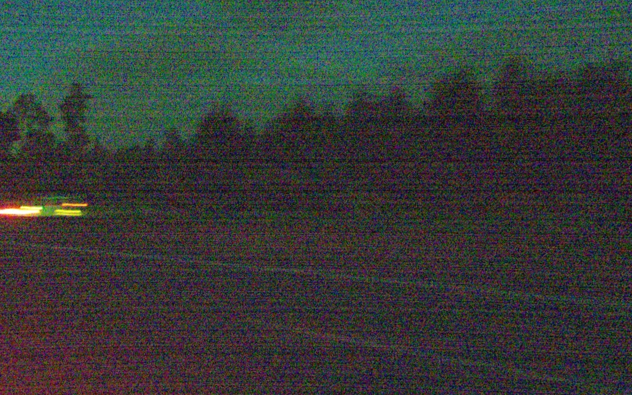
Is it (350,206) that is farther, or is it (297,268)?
(350,206)

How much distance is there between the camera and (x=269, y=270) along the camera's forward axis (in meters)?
10.5

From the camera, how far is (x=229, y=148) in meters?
75.2

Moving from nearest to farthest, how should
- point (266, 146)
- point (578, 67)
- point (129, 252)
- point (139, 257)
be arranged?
point (139, 257)
point (129, 252)
point (578, 67)
point (266, 146)

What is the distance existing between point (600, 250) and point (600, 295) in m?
1.09

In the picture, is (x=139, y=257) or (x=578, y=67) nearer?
(x=139, y=257)

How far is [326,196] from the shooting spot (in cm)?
4456

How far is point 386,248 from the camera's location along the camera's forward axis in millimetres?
10778

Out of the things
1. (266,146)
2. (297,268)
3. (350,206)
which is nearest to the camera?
(297,268)

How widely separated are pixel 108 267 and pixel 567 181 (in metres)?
42.7

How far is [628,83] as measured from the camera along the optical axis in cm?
4627

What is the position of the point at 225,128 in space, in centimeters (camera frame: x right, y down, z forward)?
(-1306, -968, 7614)

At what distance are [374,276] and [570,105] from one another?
4446 cm

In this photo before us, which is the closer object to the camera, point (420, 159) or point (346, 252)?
point (346, 252)

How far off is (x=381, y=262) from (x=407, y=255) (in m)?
0.53

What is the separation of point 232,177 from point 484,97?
3395cm

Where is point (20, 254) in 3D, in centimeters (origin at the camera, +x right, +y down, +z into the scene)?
(-793, 151, 1340)

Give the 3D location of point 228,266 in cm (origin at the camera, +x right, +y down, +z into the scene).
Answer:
(-186, 141, 1112)

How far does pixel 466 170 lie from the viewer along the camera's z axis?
173 ft

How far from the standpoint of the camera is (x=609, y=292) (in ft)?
27.1

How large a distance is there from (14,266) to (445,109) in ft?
165

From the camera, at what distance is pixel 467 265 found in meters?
9.86

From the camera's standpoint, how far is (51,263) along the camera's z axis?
11.3m
